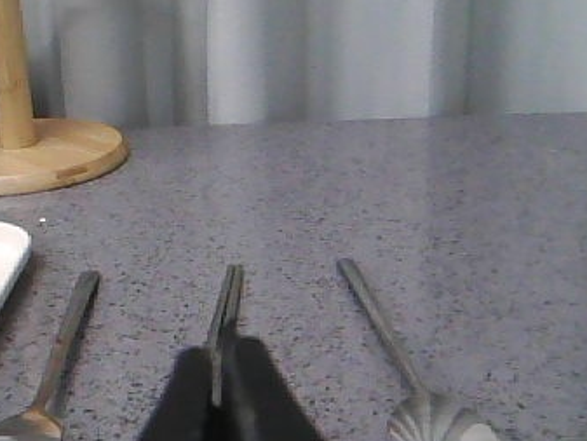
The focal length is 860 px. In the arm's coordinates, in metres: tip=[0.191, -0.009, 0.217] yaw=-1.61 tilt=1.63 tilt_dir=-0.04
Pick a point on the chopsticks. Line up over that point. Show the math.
Chopsticks: at (225, 298)
Where the gripper would land: below the picture
Error right in the picture ≈ -0.005 m
Error up in the picture ≈ 0.252 m
Picture right, in the arm's axes = (cos(yaw), sin(yaw)) = (cos(-1.61), sin(-1.61)) = (-0.039, -0.999)
Picture up, in the arm's axes = (-sin(yaw), cos(yaw)) = (0.999, -0.039)
Move = error right × picture right + error up × picture up = -0.005 × (-0.039, -0.999) + 0.252 × (0.999, -0.039) = (0.252, -0.005) m
Goal = tip + move = (0.191, -0.009) + (0.252, -0.005) = (0.443, -0.014) m
Length of the move = √(0.252² + (-0.005)²) = 0.252 m
Lined up before the move (within 0.02 m)? 0.252 ≥ 0.02, so no
